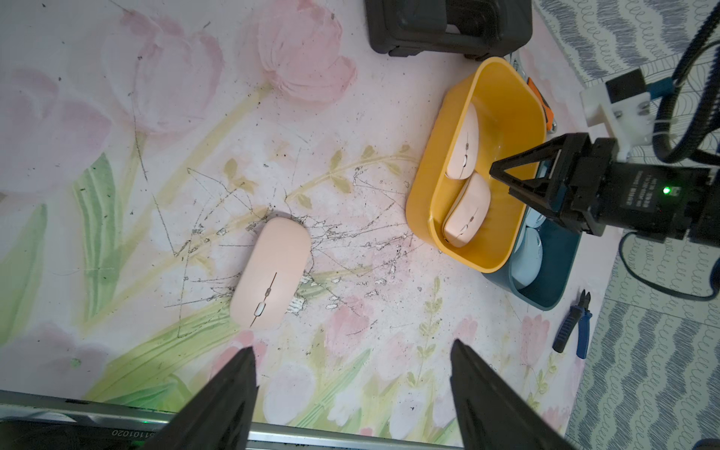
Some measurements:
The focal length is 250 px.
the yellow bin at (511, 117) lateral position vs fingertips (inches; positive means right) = 9
